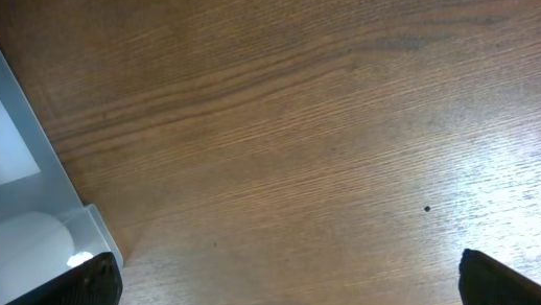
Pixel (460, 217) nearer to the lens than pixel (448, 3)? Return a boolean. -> false
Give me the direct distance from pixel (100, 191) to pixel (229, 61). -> 15.9 cm
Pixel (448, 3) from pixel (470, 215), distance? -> 16.0 cm
